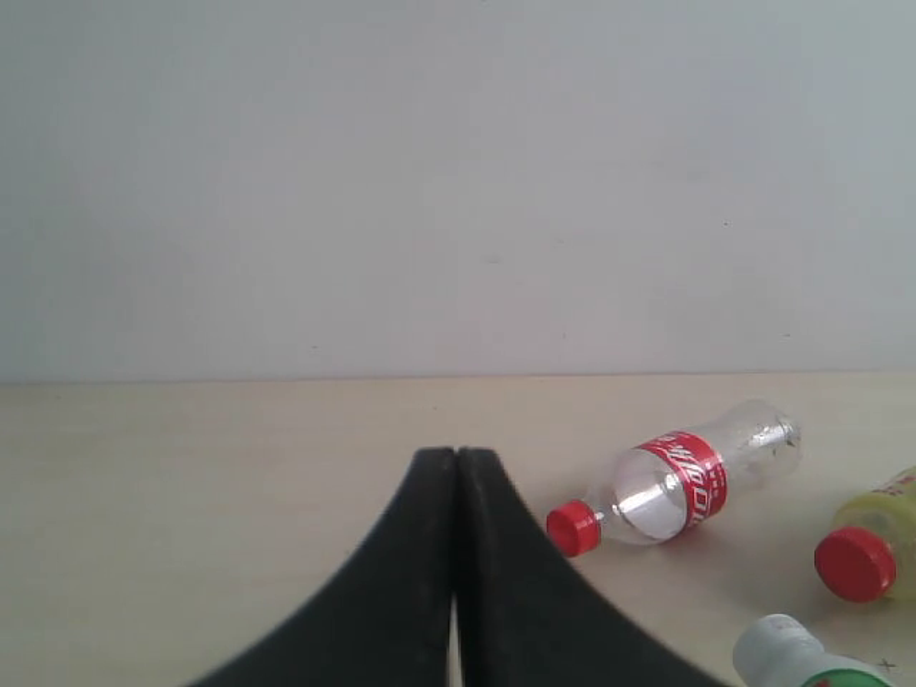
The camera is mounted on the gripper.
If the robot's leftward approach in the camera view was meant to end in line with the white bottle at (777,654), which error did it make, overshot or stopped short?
Overshot

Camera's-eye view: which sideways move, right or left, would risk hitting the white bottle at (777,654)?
Right

